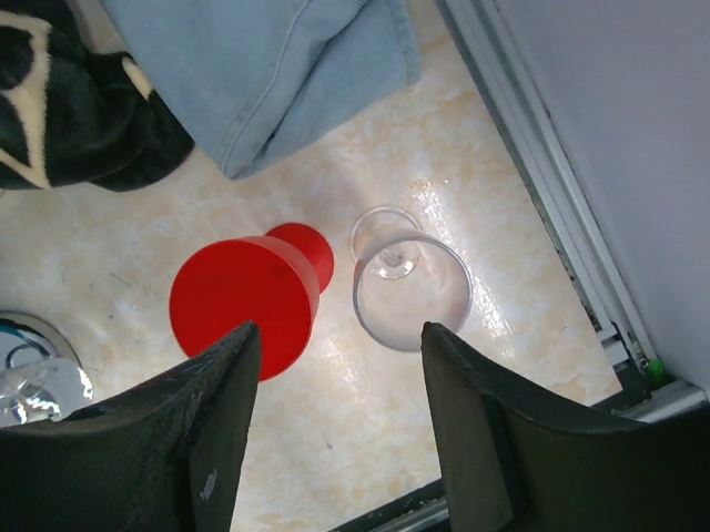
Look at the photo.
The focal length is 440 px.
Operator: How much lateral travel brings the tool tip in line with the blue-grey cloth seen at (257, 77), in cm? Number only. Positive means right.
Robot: -7.2
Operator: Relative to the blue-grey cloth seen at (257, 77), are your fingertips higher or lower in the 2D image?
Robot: lower
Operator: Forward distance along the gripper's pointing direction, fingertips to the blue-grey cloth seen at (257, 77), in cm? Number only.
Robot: 25.6
